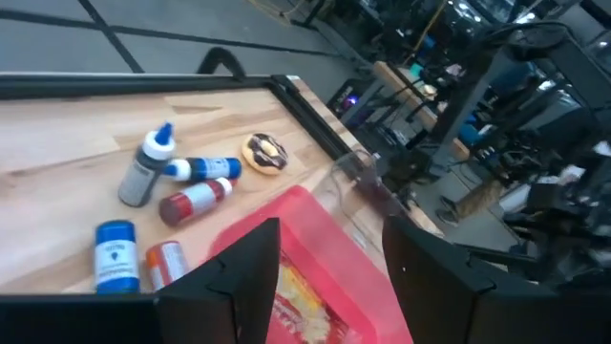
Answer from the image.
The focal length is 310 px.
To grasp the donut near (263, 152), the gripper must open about 0.083 metres.
